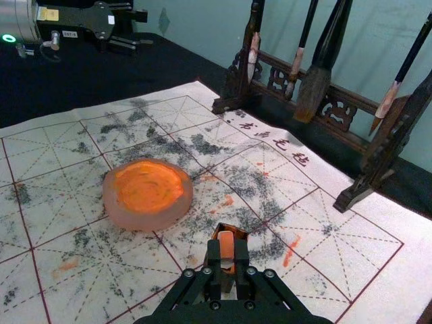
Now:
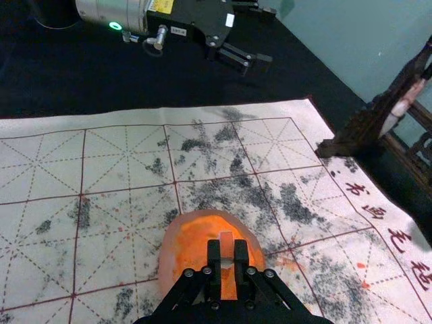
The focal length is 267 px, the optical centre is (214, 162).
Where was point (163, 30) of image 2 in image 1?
[55, 34]
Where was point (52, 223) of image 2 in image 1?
out of view
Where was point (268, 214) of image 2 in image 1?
[185, 155]
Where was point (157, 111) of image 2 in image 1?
[70, 112]
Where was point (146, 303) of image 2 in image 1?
[102, 233]
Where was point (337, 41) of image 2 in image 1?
[208, 38]
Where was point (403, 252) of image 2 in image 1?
[285, 150]
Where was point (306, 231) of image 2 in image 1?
[217, 157]
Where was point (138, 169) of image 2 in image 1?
[65, 153]
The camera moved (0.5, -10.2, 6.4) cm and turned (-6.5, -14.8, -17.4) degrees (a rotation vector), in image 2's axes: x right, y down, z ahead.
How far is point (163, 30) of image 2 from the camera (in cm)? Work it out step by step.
Same point in image 1: (55, 34)
Lens distortion: small
With the camera's turn undone = (55, 34) rotated by (6.5, 14.8, 17.4) degrees = (176, -22)
Parallax in y = -22 − 30 = -52 px
Pixels from centre = -22 − 162 = -184 px
Depth = (focal length × move down − pixels from centre × move ahead) ÷ parallax = (267 × (-10.2) − (-184) × 6.4) ÷ (-52) = (-2723.4 − (-1177.6)) ÷ (-52) = -1545.8 ÷ (-52) = 29.7 cm
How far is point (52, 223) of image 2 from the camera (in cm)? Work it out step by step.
Same point in image 1: out of view, so can't triangulate
Depth ≈ 25.1 cm
